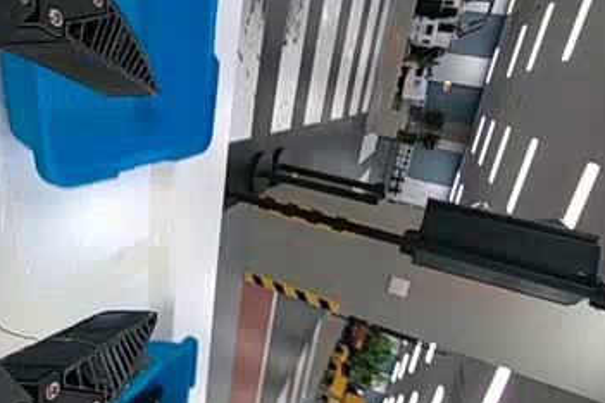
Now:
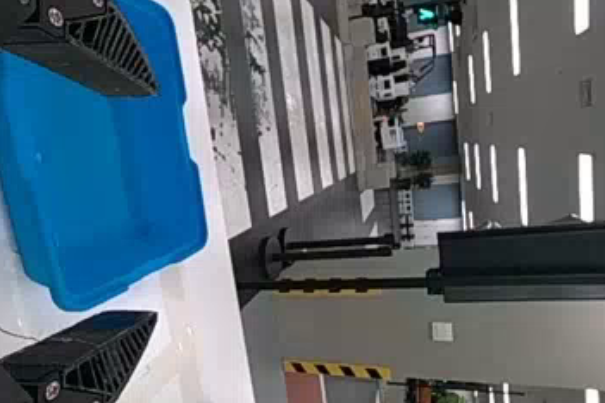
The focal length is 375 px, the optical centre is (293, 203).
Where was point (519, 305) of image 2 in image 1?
[476, 284]
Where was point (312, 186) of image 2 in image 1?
[321, 114]
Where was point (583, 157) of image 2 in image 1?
[591, 166]
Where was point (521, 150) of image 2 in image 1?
[535, 141]
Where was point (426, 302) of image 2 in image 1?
[394, 257]
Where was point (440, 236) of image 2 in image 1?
[430, 202]
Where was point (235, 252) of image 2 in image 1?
[230, 162]
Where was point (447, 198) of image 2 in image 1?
[445, 165]
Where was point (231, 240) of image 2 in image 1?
[229, 148]
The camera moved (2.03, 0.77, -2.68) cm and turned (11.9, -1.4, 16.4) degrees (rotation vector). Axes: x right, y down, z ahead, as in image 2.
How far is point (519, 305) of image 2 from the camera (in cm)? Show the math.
Match in image 1: (476, 284)
Lens distortion: small
Without the rotation = (476, 284) rotated by (-11.9, 1.4, -16.4) degrees = (526, 309)
Shift in x = 526 − 519 = 7 px, too small to triangulate
Depth by eye ≈ 224.9 cm
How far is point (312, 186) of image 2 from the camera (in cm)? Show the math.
Match in image 1: (321, 114)
Lens distortion: small
Without the rotation = (321, 114) rotated by (-11.9, 1.4, -16.4) degrees = (315, 187)
Shift in x = 315 − 312 = 3 px, too small to triangulate
Depth by eye ≈ 403.2 cm
